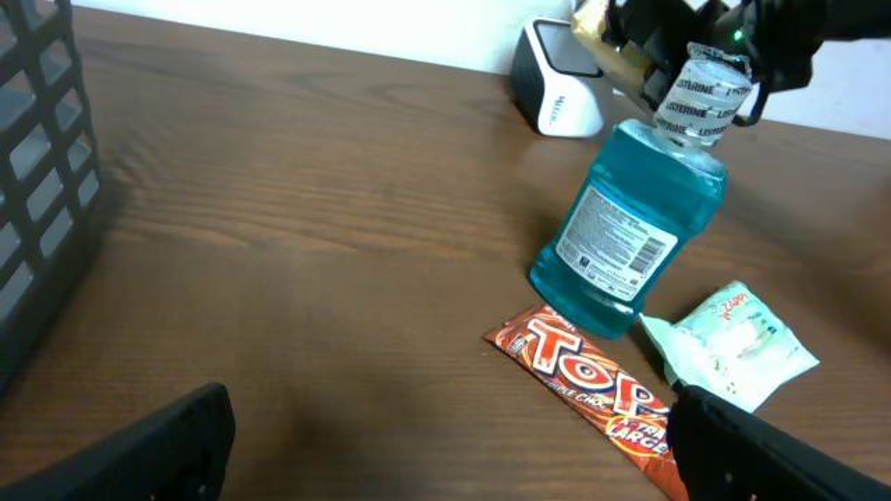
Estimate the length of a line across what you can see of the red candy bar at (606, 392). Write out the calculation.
Physical span ≈ 3.5 cm
Endpoints: (585, 418), (624, 372)
Apparent span = √((624 − 585)² + (418 − 372)²) = 60 px
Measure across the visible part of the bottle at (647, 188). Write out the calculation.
Physical span ≈ 6.8 cm
Endpoints: (598, 156), (705, 227)
Apparent span = √((705 − 598)² + (227 − 156)²) = 128 px
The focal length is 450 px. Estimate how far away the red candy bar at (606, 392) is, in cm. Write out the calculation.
Depth = focal length × physical span ÷ apparent span = 450 × 3.5 ÷ 60 = 26.2 cm
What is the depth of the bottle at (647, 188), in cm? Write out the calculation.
Depth = focal length × physical span ÷ apparent span = 450 × 6.8 ÷ 128 = 23.9 cm
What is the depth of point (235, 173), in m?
0.344
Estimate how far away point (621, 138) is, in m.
0.241
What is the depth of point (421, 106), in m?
0.489
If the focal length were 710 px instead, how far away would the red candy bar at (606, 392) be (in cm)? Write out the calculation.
Depth = focal length × physical span ÷ apparent span = 710 × 3.5 ÷ 60 = 41.4 cm
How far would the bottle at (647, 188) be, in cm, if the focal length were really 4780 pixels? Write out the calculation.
Depth = focal length × physical span ÷ apparent span = 4780 × 6.8 ÷ 128 = 253.9 cm
